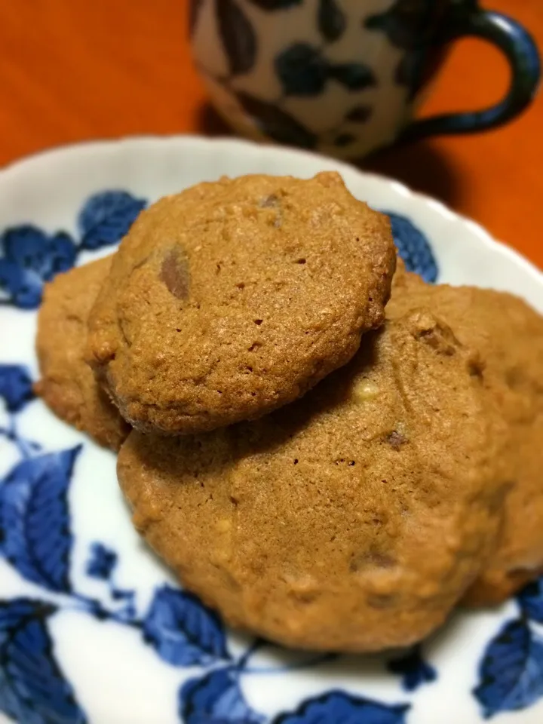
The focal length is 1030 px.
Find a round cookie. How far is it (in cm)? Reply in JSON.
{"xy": [335, 498], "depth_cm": 19.6}
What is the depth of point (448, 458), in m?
0.196
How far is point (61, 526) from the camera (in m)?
0.220
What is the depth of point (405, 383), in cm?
20.2
